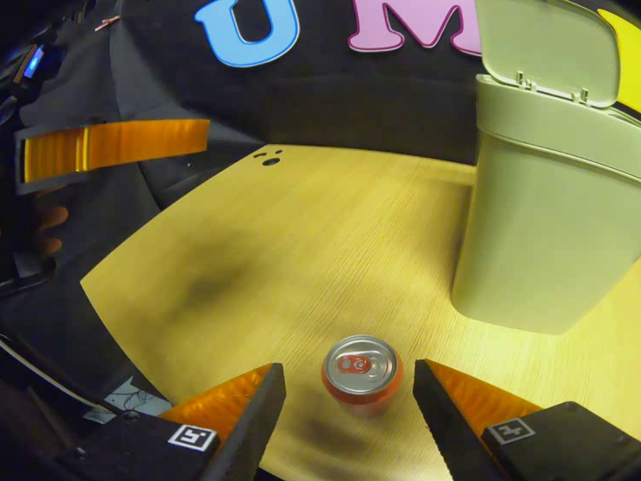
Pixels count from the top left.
Estimate the real-world distance between the spot at [156, 108] and the wooden desktop at [307, 252].
Answer: 81.9 cm
Estimate the real-world distance between the spot at [151, 271] and the spot at [216, 416].
Answer: 48.9 cm
Estimate the real-world distance between the spot at [212, 288] and the spot at [424, 272].
Answer: 31.9 cm
Estimate the real-world distance between the spot at [422, 229] and the spot at [435, 125].
Answer: 30.2 cm
Depth estimate for the wooden desktop at [307, 252], please.
Answer: 44.1 cm
